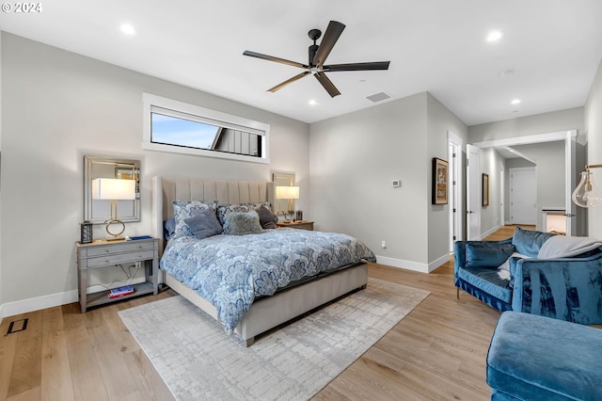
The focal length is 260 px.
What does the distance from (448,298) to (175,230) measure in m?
3.61

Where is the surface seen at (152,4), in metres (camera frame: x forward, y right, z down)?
(2.35, -1.34, -1.77)

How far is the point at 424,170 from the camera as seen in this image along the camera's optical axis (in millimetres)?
4301

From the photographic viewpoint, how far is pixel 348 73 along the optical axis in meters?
3.61

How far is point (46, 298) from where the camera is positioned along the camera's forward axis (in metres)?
2.94

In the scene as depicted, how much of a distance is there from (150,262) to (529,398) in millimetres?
3951

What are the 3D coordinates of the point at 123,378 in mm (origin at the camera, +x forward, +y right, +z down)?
(1813, -1234, 1241)

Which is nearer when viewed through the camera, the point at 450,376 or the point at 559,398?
the point at 559,398

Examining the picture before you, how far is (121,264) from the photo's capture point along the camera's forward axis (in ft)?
10.4

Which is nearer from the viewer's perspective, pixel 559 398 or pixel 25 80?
pixel 559 398

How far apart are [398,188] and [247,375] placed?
3.78 m

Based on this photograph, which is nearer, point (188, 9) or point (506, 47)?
point (188, 9)

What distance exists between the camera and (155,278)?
3.30 m

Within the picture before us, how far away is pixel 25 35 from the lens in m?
2.82

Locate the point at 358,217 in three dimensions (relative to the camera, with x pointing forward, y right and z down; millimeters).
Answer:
(5238, 1163, 350)

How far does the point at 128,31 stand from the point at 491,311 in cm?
494

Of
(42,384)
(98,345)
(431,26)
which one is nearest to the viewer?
(42,384)

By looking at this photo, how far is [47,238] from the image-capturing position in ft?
9.70

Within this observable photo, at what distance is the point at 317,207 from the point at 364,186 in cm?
131

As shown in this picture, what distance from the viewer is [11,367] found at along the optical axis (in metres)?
1.92

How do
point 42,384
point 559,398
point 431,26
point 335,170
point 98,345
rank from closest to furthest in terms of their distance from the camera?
1. point 559,398
2. point 42,384
3. point 98,345
4. point 431,26
5. point 335,170

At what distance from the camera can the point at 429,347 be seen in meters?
2.19

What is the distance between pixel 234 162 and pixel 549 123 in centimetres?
606
